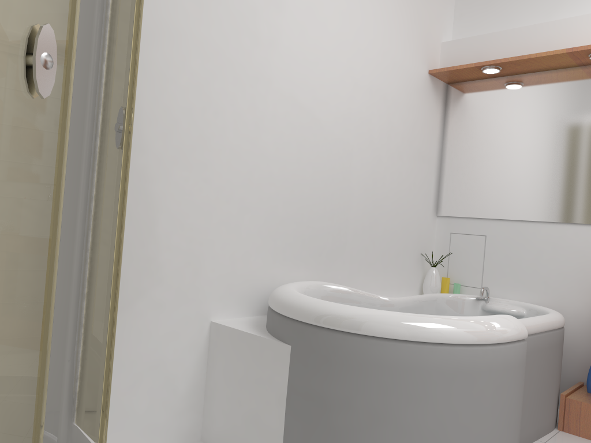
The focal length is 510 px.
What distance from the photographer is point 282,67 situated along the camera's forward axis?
2293 mm

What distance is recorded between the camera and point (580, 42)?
277cm

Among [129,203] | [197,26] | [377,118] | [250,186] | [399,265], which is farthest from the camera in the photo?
[399,265]

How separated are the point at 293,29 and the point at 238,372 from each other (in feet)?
4.97

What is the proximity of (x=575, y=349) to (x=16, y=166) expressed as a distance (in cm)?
296

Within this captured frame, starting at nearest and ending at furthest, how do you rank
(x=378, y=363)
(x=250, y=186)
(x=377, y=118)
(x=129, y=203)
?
1. (x=378, y=363)
2. (x=129, y=203)
3. (x=250, y=186)
4. (x=377, y=118)

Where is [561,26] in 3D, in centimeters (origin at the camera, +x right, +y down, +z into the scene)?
(148, -108, 284)

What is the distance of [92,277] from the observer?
1.40 m

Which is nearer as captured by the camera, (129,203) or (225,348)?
(129,203)

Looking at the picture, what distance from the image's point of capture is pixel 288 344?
70.2 inches

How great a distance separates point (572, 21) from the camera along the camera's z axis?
9.19ft

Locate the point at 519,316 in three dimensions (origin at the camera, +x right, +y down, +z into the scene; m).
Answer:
(1.26, 0.53, 2.88)

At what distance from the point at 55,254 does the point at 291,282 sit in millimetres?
1658

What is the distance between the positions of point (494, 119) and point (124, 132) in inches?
103

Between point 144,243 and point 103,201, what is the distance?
482 millimetres

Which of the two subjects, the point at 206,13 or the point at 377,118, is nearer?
the point at 206,13

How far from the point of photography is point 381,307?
2.56 meters

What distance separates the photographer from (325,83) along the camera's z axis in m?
2.51

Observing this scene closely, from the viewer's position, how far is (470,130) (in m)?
3.30

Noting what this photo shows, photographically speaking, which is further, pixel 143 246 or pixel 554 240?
pixel 554 240

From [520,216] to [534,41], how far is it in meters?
1.01

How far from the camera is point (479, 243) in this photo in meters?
3.23

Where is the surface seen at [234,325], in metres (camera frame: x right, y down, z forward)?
(-0.24, 0.41, 2.03)
